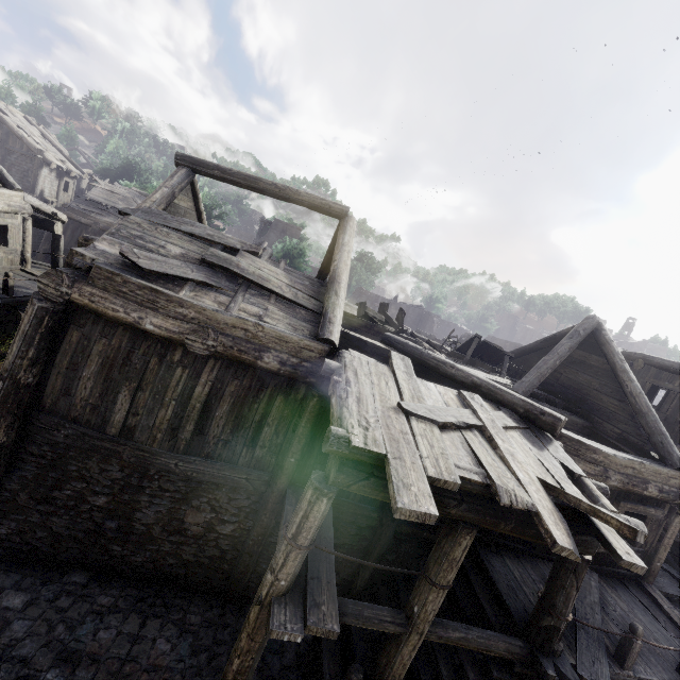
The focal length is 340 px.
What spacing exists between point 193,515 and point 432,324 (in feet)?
140

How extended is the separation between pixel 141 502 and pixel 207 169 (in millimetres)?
8479

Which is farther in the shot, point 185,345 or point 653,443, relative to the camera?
point 653,443

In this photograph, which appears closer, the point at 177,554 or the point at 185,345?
the point at 185,345

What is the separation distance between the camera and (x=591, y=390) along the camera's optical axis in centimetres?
1108

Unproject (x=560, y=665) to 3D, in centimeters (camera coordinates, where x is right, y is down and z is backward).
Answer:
(359, 531, -554)

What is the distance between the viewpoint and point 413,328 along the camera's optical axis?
5022 centimetres

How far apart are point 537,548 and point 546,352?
7.82 meters

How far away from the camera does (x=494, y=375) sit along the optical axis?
436 inches

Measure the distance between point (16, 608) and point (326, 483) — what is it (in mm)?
6142

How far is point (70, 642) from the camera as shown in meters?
5.70

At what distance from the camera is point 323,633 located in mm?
4594

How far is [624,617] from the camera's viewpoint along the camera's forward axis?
7223 millimetres

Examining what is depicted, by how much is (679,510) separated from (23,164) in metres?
40.5

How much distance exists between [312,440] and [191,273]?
4016 mm

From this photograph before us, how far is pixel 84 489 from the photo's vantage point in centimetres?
645

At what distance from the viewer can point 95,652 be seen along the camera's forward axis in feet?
18.6

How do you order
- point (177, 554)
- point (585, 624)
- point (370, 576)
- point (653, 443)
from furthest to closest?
point (653, 443), point (370, 576), point (177, 554), point (585, 624)

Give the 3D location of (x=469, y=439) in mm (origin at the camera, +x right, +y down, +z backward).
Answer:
(2033, 1565, -5355)

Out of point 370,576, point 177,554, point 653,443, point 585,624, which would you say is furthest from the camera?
point 653,443

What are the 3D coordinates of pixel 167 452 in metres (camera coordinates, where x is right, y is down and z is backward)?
(-3.27, 2.12, -6.45)

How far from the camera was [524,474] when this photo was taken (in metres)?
4.97

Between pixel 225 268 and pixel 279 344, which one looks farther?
pixel 225 268
